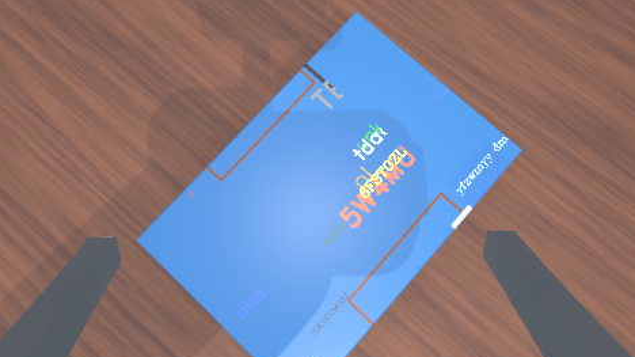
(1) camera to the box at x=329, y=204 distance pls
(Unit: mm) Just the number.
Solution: 178
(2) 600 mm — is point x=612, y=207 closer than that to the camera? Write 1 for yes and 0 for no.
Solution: 1
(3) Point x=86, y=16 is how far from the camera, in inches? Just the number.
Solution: 9.5
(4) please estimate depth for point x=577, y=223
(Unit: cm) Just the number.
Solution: 23.6
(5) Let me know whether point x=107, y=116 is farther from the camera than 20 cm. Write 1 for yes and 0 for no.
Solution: 1
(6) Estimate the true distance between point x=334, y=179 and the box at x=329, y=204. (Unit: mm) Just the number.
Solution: 11
